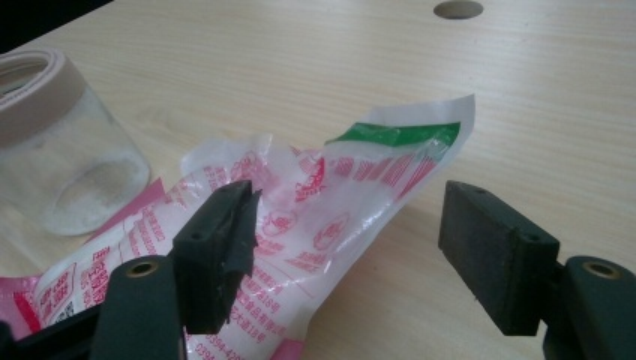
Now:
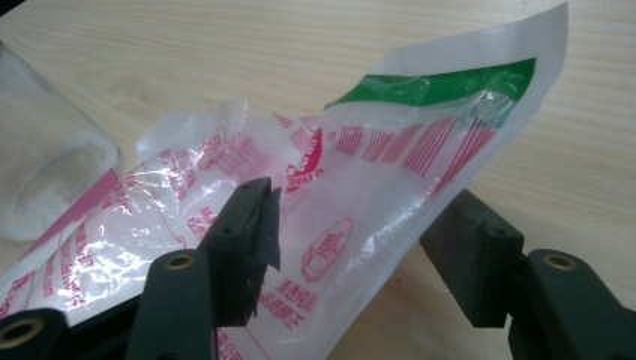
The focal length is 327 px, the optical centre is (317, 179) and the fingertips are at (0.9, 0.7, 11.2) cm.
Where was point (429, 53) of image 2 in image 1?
[400, 111]
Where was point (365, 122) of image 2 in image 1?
[355, 154]
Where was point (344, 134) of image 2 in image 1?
[340, 162]
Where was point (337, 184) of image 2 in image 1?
[336, 195]
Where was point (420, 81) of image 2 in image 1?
[394, 130]
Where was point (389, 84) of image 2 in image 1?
[373, 130]
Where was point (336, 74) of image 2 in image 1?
[332, 119]
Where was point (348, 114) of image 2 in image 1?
[343, 149]
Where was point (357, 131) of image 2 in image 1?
[350, 160]
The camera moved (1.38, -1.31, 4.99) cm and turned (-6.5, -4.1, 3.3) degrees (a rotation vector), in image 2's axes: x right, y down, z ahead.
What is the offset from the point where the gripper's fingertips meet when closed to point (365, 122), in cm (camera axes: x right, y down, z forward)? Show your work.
Match in image 1: (355, 154)
Lens distortion: small
Without the rotation = (355, 154) rotated by (6.5, 4.1, -3.3) degrees = (377, 113)
Disparity in x = 377 - 365 = 12 px
Pixels from centre = 377 - 317 = 60 px
Depth = (focal length × move right - pixels from centre × move ahead) / disparity = (327 × 1.38 - 60 × 4.99) / 12 = (451.26 - 299.4) / 12 = 151.86 / 12 = 12.7 cm
Right of the camera = (x - centre x) × depth / focal length = (365 - 317) × 12.7 / 327 = 1.9 cm
Down from the camera = (y - centre y) × depth / focal length = (122 - 179) × 12.7 / 327 = -2.2 cm
Offset = (right, down, depth) - fingertips = (1.9, -2.2, 12.7) - (0.9, 0.7, 11.2) = (1.0, -2.9, 1.5) cm
Between the fingers? no
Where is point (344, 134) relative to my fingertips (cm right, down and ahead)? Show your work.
Match in image 1: (340, 162)
Lens distortion: small
Without the rotation = (340, 162) rotated by (6.5, 4.1, -3.3) degrees = (362, 122)
Disparity in x = 362 - 344 = 18 px
Pixels from centre = 362 - 317 = 45 px
Depth = (focal length × move right - pixels from centre × move ahead) / disparity = (327 × 1.38 - 45 × 4.99) / 18 = (451.26 - 224.55) / 18 = 226.71 / 18 = 12.6 cm
Right of the camera = (x - centre x) × depth / focal length = (344 - 317) × 12.6 / 327 = 1.0 cm
Down from the camera = (y - centre y) × depth / focal length = (134 - 179) × 12.6 / 327 = -1.7 cm
Offset = (right, down, depth) - fingertips = (1.0, -1.7, 12.6) - (0.9, 0.7, 11.2) = (0.1, -2.4, 1.4) cm
Between the fingers? no
